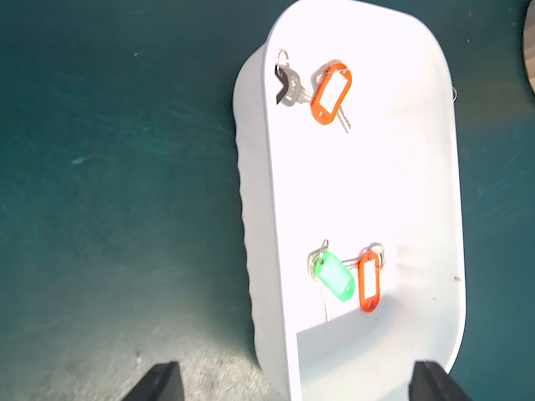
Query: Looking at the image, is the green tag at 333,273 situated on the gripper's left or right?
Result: right
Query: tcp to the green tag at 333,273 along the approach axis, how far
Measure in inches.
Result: approximately 5.6 inches
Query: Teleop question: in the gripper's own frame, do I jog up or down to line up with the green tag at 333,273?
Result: down
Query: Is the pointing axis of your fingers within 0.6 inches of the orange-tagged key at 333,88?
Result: no
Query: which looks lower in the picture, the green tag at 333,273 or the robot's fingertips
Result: the robot's fingertips
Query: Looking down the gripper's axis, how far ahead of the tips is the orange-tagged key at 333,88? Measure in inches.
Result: approximately 7.7 inches
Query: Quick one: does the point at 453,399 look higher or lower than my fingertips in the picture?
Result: lower
